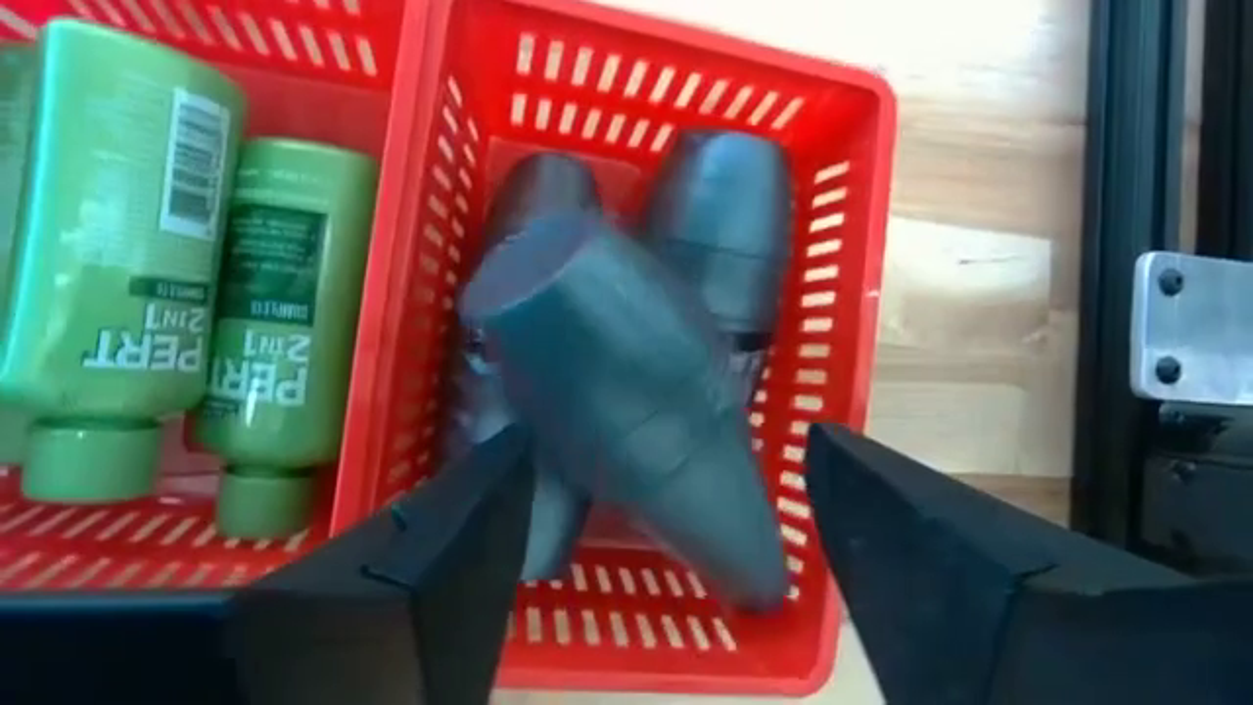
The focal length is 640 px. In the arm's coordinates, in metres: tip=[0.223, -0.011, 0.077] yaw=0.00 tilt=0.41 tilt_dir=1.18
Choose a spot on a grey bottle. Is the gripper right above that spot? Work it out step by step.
Grey bottle: pixel (627, 412)
Where the gripper would land: (668, 450)
Error right in the picture ≈ -0.008 m
Error up in the picture ≈ 0.008 m
Picture right, in the arm's axes = (cos(yaw), sin(yaw)) = (cos(0.00), sin(0.00)) = (1.000, 0.000)
Picture up, in the arm's axes = (-sin(yaw), cos(yaw)) = (0.000, 1.000)
Move = error right · picture right + error up · picture up = -0.008 · (1.000, 0.000) + 0.008 · (0.000, 1.000) = (-0.008, 0.008) m
New position = tip + move = (0.223, -0.011) + (-0.008, 0.008) = (0.215, -0.003) m
Length of the move = √((-0.008)² + 0.008²) = 0.011 m
Lined up (within 0.02 m)? 0.011 < 0.02, so yes
